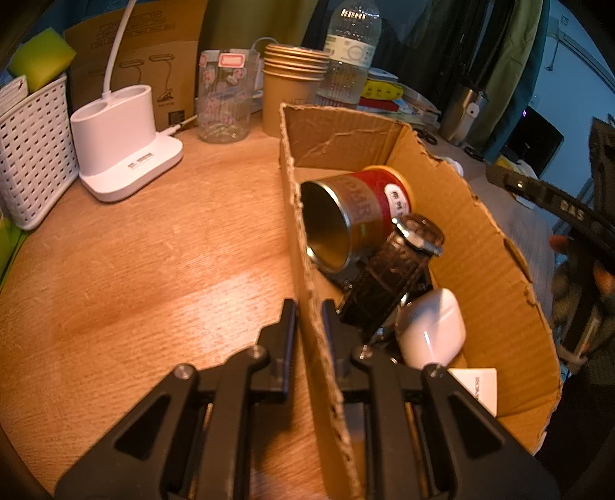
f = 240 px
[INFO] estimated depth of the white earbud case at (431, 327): 11 centimetres.
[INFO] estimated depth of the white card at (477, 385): 9 centimetres.
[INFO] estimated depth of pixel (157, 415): 5 centimetres.
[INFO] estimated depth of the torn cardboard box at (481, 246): 13 centimetres.
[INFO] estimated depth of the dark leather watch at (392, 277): 9 centimetres.
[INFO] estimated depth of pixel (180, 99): 21 centimetres.
